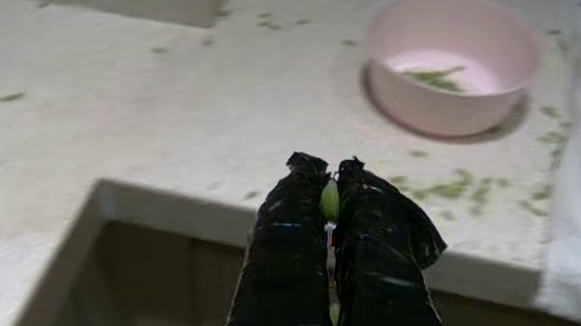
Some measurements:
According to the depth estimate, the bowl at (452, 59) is 52.8 cm from the camera.
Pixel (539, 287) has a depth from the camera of 40.1 cm.
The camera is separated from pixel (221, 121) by 46.7 cm.
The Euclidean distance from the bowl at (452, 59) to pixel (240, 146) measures 18.2 cm.
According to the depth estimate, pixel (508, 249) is 40.4 cm from the camera.
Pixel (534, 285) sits 40.1 cm from the camera.
